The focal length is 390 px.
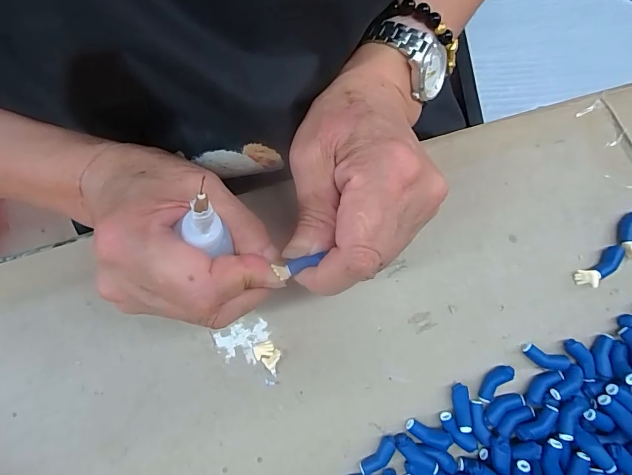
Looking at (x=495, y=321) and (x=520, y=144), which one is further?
(x=520, y=144)

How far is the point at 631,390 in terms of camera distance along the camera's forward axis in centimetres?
20.4

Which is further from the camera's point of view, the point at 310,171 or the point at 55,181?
the point at 55,181

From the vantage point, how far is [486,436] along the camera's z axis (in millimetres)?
211

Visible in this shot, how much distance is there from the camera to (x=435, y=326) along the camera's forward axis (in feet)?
0.76

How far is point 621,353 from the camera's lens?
0.21m

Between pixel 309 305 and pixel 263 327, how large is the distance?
0.098 ft

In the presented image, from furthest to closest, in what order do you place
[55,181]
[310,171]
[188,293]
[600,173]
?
[600,173] → [55,181] → [310,171] → [188,293]

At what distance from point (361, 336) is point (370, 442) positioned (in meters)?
0.06

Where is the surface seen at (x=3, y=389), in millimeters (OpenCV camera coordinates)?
(-177, 86, 221)

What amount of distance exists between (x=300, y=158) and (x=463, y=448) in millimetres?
177

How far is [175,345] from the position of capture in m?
0.23

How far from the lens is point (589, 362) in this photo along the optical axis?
21.6 cm

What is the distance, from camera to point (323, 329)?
0.753 feet

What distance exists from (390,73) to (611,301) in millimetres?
184

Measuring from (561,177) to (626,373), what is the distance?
0.12 meters

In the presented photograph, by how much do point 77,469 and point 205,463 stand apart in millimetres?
69

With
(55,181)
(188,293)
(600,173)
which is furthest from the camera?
(600,173)

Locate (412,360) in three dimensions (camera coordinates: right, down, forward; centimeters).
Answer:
(5.7, 7.2, 22.7)

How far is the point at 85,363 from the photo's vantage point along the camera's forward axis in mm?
223

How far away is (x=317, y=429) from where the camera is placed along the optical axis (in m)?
0.22

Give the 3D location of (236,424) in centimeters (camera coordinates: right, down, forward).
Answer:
(-4.5, 10.6, 21.9)

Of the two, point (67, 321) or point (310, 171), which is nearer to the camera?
point (310, 171)
